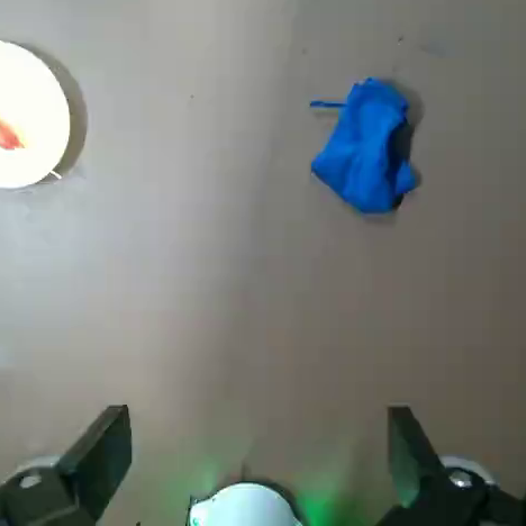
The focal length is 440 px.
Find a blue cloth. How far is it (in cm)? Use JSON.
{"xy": [355, 163], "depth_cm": 55.7}
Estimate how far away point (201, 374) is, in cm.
64.9
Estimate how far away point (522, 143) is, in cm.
56.7
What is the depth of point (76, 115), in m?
0.579
